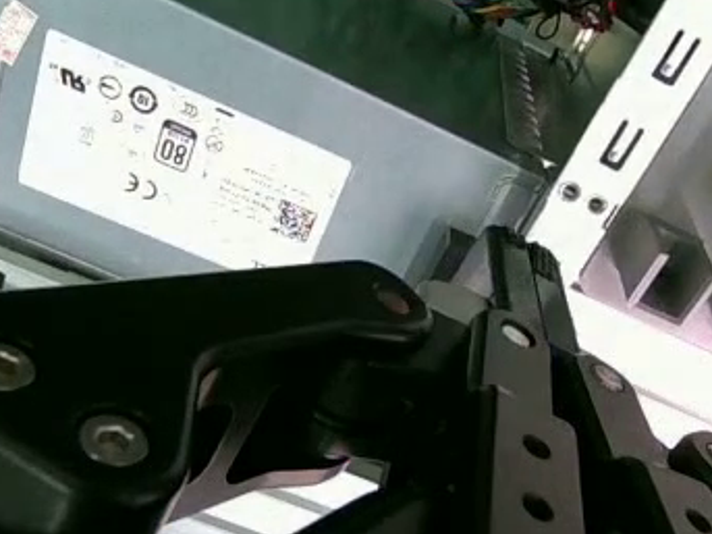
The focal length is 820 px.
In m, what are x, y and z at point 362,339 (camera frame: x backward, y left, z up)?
(-0.108, -0.001, -0.010)

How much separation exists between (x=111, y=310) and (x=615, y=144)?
0.421ft

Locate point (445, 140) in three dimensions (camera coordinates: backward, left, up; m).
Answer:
(-0.204, -0.022, 0.031)

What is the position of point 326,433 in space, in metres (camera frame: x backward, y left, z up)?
(-0.109, 0.004, -0.022)

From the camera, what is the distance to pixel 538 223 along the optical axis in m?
0.19

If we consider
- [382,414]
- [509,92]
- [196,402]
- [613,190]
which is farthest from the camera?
[509,92]

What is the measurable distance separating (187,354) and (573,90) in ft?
0.76

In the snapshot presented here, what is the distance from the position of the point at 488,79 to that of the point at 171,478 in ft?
0.69

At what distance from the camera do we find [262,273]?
10.9 centimetres

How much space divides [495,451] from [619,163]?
4.58 inches

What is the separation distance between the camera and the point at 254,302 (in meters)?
0.10

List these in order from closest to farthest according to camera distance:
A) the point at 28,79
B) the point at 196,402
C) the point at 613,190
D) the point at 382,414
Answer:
the point at 196,402
the point at 382,414
the point at 613,190
the point at 28,79

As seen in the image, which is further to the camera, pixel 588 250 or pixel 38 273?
pixel 38 273

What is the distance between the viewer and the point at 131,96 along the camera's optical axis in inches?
8.27

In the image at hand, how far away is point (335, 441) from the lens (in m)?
0.11

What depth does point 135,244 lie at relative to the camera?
22.9 centimetres

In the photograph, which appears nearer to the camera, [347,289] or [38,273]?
[347,289]

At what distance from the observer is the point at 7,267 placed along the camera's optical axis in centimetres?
22.7

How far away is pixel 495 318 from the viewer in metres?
0.12

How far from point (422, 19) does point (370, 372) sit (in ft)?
0.70

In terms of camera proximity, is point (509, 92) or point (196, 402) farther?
point (509, 92)

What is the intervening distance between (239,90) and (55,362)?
13.4cm

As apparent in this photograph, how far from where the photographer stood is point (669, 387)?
1.355 ft
